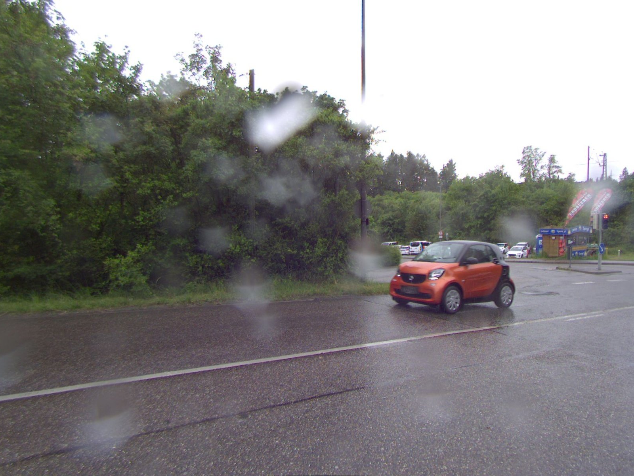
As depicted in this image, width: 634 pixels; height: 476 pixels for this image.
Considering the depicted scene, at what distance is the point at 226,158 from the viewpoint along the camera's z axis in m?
9.74

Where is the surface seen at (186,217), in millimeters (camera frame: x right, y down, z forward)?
(-3368, -497, 10191)

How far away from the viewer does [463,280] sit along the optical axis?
8.51 metres

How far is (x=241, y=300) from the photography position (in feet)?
30.4

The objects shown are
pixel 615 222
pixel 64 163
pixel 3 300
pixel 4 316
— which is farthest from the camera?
pixel 615 222

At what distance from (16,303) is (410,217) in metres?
69.8

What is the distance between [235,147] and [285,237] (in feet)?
9.16

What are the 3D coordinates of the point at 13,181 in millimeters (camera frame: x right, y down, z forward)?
(-6479, -1149, 8545)

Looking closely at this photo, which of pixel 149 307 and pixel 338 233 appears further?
pixel 338 233

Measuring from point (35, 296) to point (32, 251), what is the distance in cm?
248

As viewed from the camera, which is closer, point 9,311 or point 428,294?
point 9,311

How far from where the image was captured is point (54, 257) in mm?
8540

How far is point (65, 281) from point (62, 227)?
1634mm

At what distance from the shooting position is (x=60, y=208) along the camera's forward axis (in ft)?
32.1

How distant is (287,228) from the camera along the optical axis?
11.7 metres

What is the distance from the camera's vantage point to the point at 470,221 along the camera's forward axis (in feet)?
208

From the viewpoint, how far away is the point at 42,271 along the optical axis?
340 inches

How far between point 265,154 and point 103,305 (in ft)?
25.4

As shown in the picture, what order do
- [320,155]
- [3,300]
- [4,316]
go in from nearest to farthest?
[4,316] → [3,300] → [320,155]

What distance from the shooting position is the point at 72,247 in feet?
29.2

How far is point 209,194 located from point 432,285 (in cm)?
683

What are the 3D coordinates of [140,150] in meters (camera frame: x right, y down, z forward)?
(-4.12, -1.96, 9.23)
